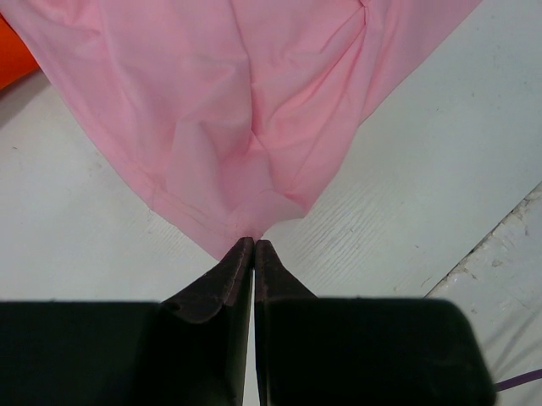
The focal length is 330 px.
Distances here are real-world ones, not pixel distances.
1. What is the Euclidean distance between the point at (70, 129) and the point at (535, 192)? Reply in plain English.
The Euclidean distance from the point at (70, 129) to the point at (535, 192) measures 0.450 metres.
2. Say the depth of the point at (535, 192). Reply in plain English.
Seen from the camera, the point at (535, 192) lies at a depth of 0.313 metres.
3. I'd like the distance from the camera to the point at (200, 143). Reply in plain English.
The depth of the point at (200, 143) is 0.264 metres.
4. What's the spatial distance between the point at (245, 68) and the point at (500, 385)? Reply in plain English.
The 3D distance between the point at (245, 68) and the point at (500, 385) comes to 0.396 metres.
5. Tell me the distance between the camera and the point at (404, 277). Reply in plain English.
The camera sees the point at (404, 277) at a depth of 0.323 metres.
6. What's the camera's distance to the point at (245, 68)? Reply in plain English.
From the viewpoint of this photo, the point at (245, 68) is 0.291 metres away.
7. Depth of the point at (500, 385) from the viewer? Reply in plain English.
In camera coordinates, the point at (500, 385) has a depth of 0.329 metres.
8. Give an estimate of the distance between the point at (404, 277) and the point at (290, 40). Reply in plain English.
The straight-line distance between the point at (404, 277) and the point at (290, 40) is 0.249 metres.
